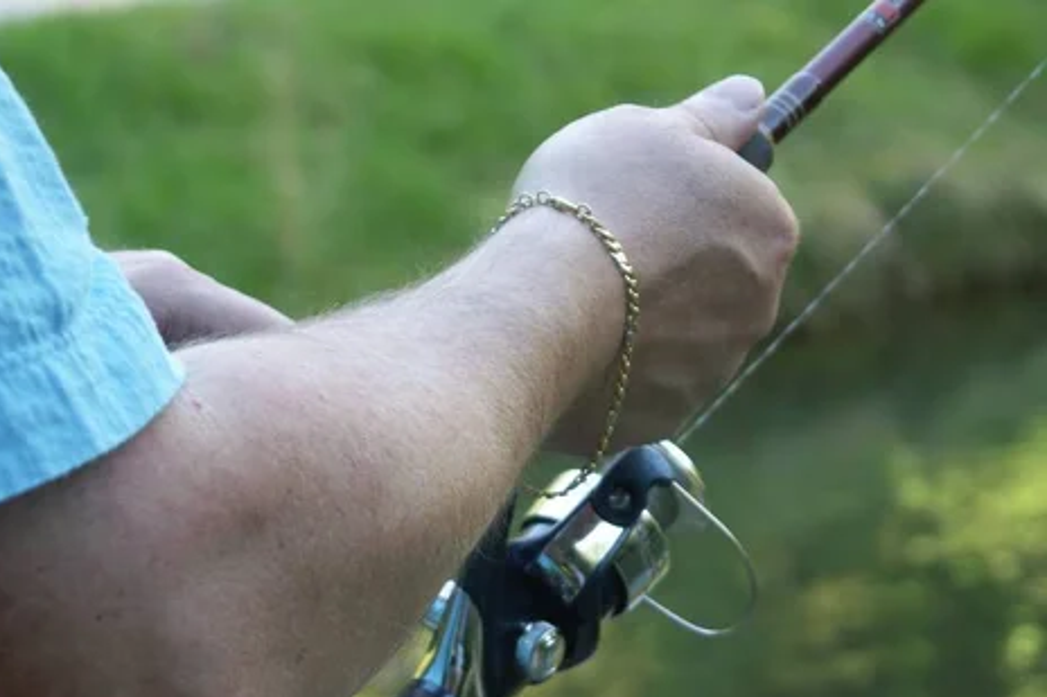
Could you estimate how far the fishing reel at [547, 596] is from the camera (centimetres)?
125.3
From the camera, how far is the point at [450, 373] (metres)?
0.898
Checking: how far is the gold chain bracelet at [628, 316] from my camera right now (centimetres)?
97.0
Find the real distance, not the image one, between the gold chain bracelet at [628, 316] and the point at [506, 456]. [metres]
0.077
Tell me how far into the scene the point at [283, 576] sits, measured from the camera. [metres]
0.849
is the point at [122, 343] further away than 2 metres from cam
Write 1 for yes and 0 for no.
0
